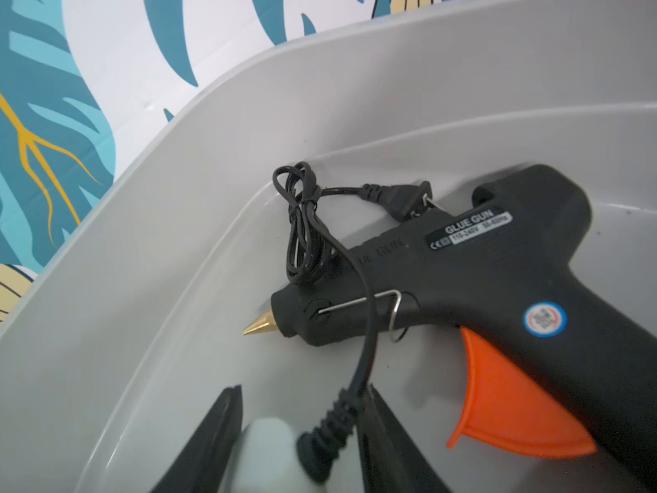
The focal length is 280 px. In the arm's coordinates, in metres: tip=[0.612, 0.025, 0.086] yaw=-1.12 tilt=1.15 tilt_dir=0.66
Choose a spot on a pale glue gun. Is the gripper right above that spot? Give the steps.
Pale glue gun: at (265, 445)
Going straight down, the gripper lands at: (345, 420)
Offset right in the image: about 0.000 m
Offset up in the image: about -0.012 m
Image right, in the arm's axes = (cos(yaw), sin(yaw)) = (cos(-1.12), sin(-1.12)) = (0.436, -0.900)
Image up, in the arm's axes = (-sin(yaw), cos(yaw)) = (0.900, 0.436)
Move = offset right * image right + offset up * image up = 0.000 * (0.436, -0.900) + (-0.012) * (0.900, 0.436) = (-0.011, -0.005) m
Goal = tip + move = (0.612, 0.025) + (-0.011, -0.005) = (0.601, 0.020) m
Distance to move = sqrt((-0.011)^2 + (-0.005)^2) = 0.012 m
Lined up (within 0.02 m)? 0.012 < 0.02, so yes
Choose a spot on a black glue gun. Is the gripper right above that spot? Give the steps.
Black glue gun: at (485, 272)
Going straight down, the gripper lands at: (345, 420)
Offset right in the image: about 0.072 m
Offset up in the image: about 0.042 m
Image right, in the arm's axes = (cos(yaw), sin(yaw)) = (cos(-1.12), sin(-1.12)) = (0.436, -0.900)
Image up, in the arm's axes = (-sin(yaw), cos(yaw)) = (0.900, 0.436)
Move = offset right * image right + offset up * image up = 0.072 * (0.436, -0.900) + 0.042 * (0.900, 0.436) = (0.069, -0.046) m
Goal = tip + move = (0.612, 0.025) + (0.069, -0.046) = (0.681, -0.021) m
Distance to move = sqrt(0.069^2 + (-0.046)^2) = 0.083 m
Lined up (within 0.02 m)? 0.083 >= 0.02, so no
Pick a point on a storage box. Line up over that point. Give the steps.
Storage box: at (122, 256)
Going straight down, the gripper lands at: (345, 420)
Offset right in the image: about -0.111 m
Offset up in the image: about 0.077 m
Image right, in the arm's axes = (cos(yaw), sin(yaw)) = (cos(-1.12), sin(-1.12)) = (0.436, -0.900)
Image up, in the arm's axes = (-sin(yaw), cos(yaw)) = (0.900, 0.436)
Move = offset right * image right + offset up * image up = -0.111 * (0.436, -0.900) + 0.077 * (0.900, 0.436) = (0.021, 0.133) m
Goal = tip + move = (0.612, 0.025) + (0.021, 0.133) = (0.633, 0.158) m
Distance to move = sqrt(0.021^2 + 0.133^2) = 0.135 m
Lined up already (within 0.02 m)? 0.135 >= 0.02, so no
